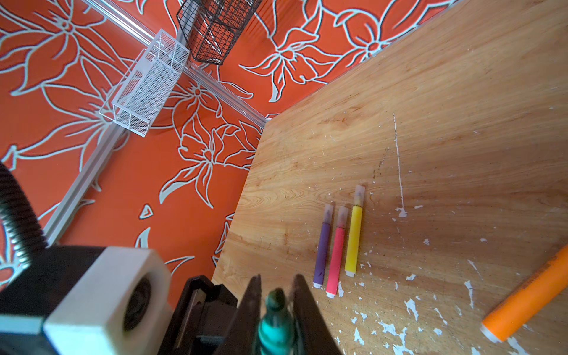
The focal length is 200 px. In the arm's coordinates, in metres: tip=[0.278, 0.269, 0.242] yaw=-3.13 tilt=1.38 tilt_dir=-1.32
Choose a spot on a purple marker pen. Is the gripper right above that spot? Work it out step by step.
Purple marker pen: at (322, 246)
Spot straight below the gripper: (453, 336)
Offset right in the picture ≈ -0.123 m
Offset up in the picture ≈ 0.130 m
Picture right, in the arm's axes = (cos(yaw), sin(yaw)) = (cos(-3.13), sin(-3.13)) = (-1.000, -0.012)
Picture up, in the arm's axes = (-sin(yaw), cos(yaw)) = (0.012, -1.000)
Move = offset right × picture right + offset up × picture up = -0.123 × (-1.000, -0.012) + 0.130 × (0.012, -1.000) = (0.125, -0.129) m
Target = tip + move = (0.278, 0.269) + (0.125, -0.129) = (0.403, 0.140) m
Distance to move = √(0.125² + (-0.129)²) = 0.180 m
Lined up (within 0.02 m)? 0.180 ≥ 0.02, so no
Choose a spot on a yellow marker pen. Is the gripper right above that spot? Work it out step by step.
Yellow marker pen: at (353, 236)
Spot straight below the gripper: (453, 336)
Offset right in the picture ≈ -0.064 m
Offset up in the picture ≈ 0.122 m
Picture right, in the arm's axes = (cos(yaw), sin(yaw)) = (cos(-3.13), sin(-3.13)) = (-1.000, -0.012)
Picture up, in the arm's axes = (-sin(yaw), cos(yaw)) = (0.012, -1.000)
Move = offset right × picture right + offset up × picture up = -0.064 × (-1.000, -0.012) + 0.122 × (0.012, -1.000) = (0.065, -0.121) m
Target = tip + move = (0.278, 0.269) + (0.065, -0.121) = (0.343, 0.148) m
Distance to move = √(0.065² + (-0.121)²) = 0.137 m
Lined up (within 0.02 m)? 0.137 ≥ 0.02, so no
